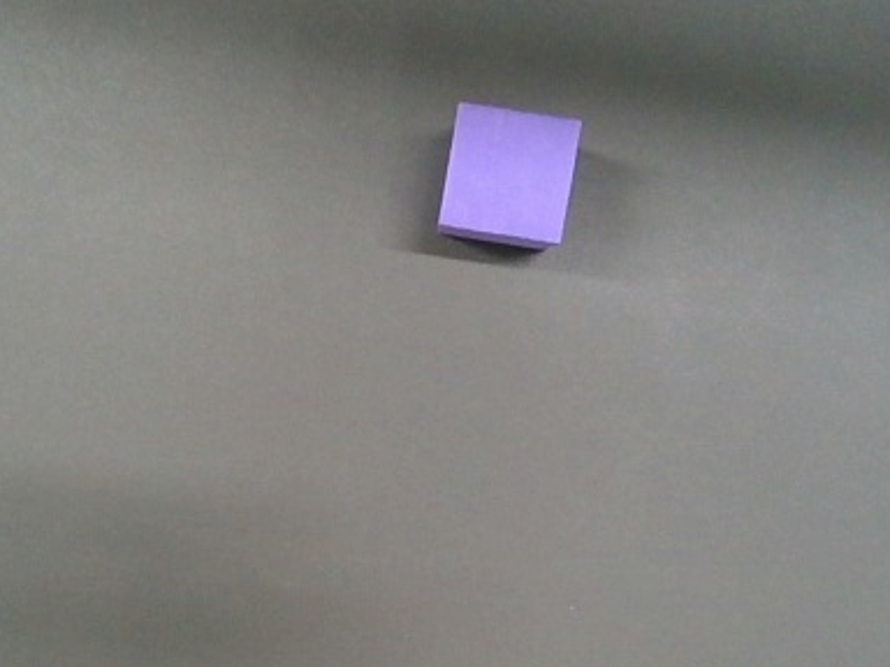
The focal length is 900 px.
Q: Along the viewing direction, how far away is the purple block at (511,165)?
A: 435 millimetres
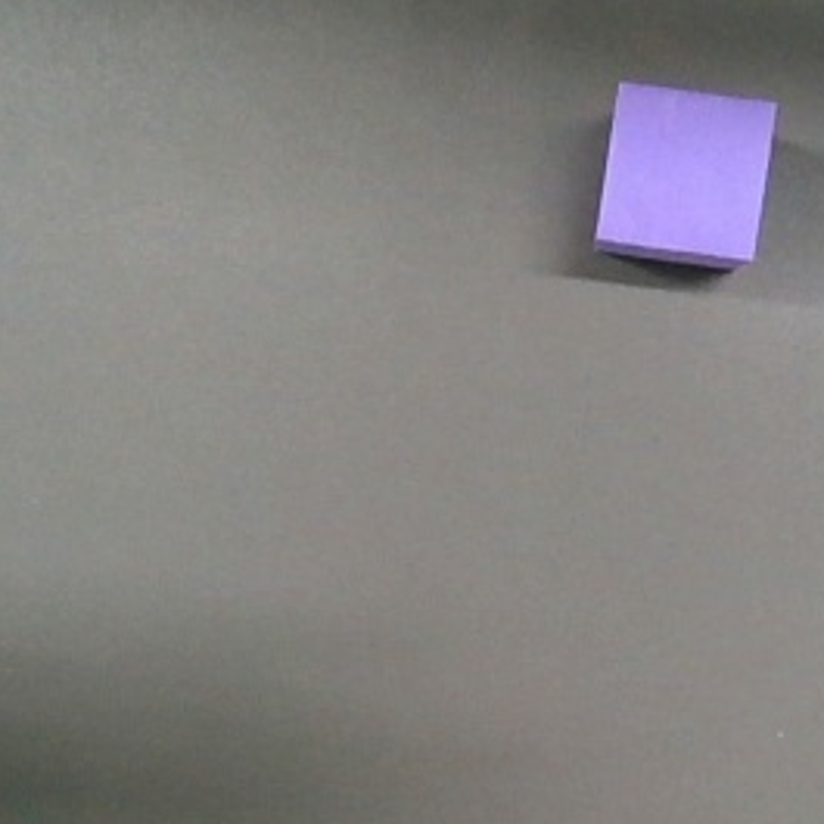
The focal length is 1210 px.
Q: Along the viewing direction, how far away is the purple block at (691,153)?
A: 453 millimetres
